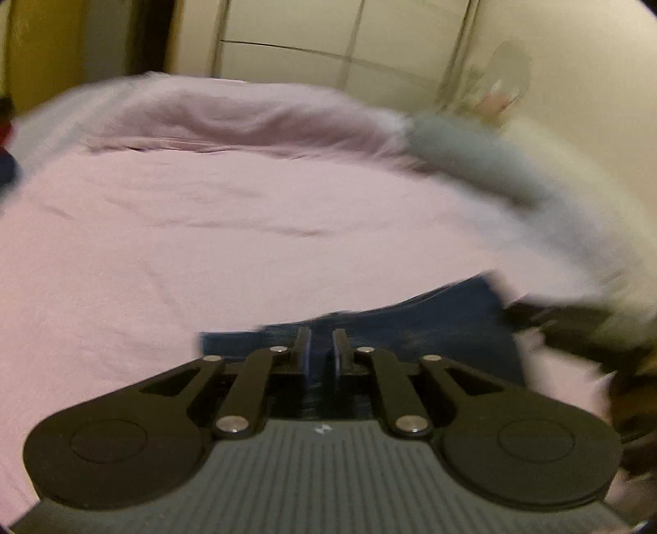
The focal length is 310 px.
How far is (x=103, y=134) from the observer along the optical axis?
0.451 meters

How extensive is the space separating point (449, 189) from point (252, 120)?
0.480 metres

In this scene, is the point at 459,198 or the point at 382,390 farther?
the point at 459,198

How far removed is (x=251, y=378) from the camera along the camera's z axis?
0.080m

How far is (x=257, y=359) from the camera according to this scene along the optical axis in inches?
3.71

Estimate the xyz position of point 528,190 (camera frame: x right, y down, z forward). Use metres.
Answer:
(0.531, -0.190, 0.655)

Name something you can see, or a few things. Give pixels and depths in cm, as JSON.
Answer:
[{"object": "pink bedspread", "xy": [205, 247], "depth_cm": 36.1}]

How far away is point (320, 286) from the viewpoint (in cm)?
35.8

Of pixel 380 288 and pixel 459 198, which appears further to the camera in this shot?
pixel 459 198

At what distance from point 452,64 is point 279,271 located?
234.2cm

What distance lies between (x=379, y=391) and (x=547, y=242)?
0.784 metres

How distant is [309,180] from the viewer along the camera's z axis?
55.9 cm

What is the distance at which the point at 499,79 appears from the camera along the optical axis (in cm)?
150.4

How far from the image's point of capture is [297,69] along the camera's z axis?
5.620 feet

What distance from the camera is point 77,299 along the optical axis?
0.231 m

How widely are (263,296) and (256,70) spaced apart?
1897mm

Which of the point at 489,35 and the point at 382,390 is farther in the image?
the point at 489,35

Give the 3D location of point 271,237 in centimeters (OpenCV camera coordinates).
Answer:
(-7.4, -3.5, 41.1)
